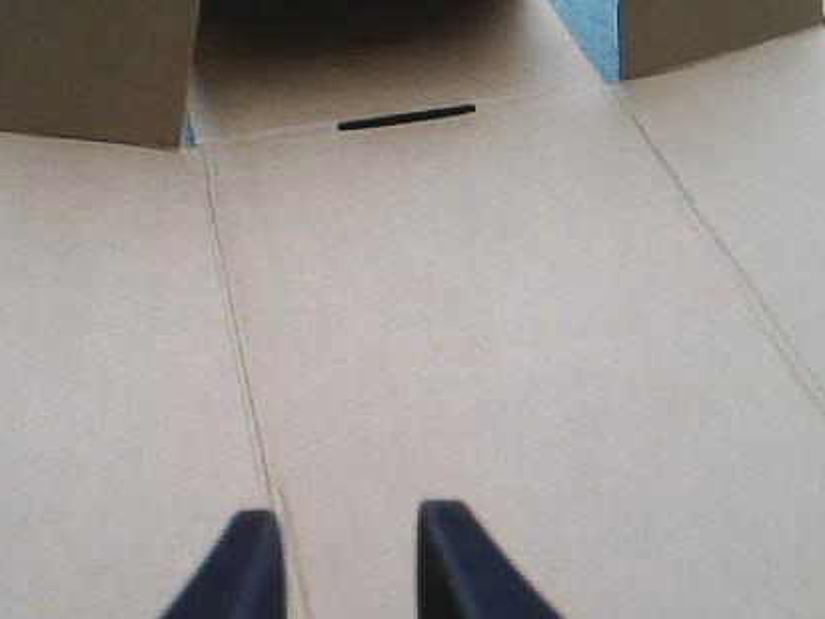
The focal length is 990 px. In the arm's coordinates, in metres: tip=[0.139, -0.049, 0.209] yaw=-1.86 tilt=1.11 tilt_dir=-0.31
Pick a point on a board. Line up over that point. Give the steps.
Board: pixel (508, 348)
Spot straight below the gripper: below the picture
Error right in the picture ~ 0.063 m
Error up in the picture ~ 0.162 m
Picture right, in the arm's axes = (cos(yaw), sin(yaw)) = (cos(-1.86), sin(-1.86)) = (-0.285, -0.958)
Picture up, in the arm's axes = (-sin(yaw), cos(yaw)) = (0.958, -0.285)
Move = error right * picture right + error up * picture up = 0.063 * (-0.285, -0.958) + 0.162 * (0.958, -0.285) = (0.137, -0.107) m
New position = tip + move = (0.139, -0.049) + (0.137, -0.107) = (0.276, -0.156) m
Length of the move = sqrt(0.137**2 + (-0.107)**2) = 0.174 m
Lined up to begin with (within 0.02 m)? 0.174 >= 0.02, so no
